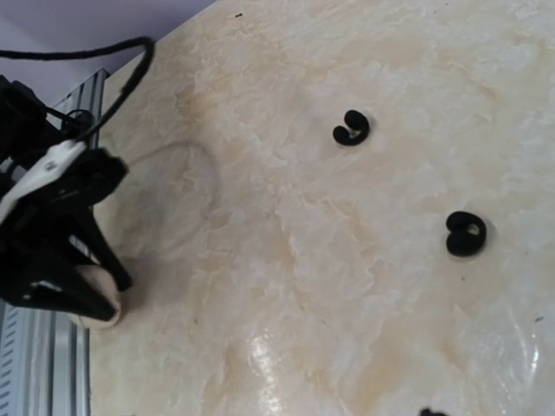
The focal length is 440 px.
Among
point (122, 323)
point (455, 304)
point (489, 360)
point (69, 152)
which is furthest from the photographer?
point (122, 323)

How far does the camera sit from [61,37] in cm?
61.3

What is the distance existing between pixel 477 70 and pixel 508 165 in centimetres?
8.9

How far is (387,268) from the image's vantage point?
0.825 ft

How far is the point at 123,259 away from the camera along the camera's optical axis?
37.6cm

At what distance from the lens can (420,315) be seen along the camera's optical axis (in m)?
0.227

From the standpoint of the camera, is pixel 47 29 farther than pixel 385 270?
Yes

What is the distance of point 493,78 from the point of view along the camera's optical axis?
28.4cm

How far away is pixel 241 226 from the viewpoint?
326 millimetres

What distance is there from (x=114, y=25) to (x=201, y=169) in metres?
0.381

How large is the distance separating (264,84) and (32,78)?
46.3 cm

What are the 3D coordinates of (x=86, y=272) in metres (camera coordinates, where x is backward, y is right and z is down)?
(-0.314, -0.140, 0.048)

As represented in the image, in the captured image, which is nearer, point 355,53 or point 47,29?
point 355,53

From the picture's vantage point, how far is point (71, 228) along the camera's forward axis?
309 mm

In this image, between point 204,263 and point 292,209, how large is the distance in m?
0.078

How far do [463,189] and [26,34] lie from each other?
64.6 centimetres

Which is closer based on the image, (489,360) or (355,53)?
(489,360)

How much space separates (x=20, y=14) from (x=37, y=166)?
1.523ft

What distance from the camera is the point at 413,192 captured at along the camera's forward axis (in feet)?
0.886

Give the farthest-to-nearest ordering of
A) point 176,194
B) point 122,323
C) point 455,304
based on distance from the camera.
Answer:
point 176,194 > point 122,323 > point 455,304

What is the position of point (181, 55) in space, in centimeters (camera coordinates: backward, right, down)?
(-54.1, -11.7, -19.4)

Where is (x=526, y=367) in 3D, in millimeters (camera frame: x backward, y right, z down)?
(-186, 121, 75)

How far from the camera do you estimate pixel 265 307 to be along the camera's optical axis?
278mm
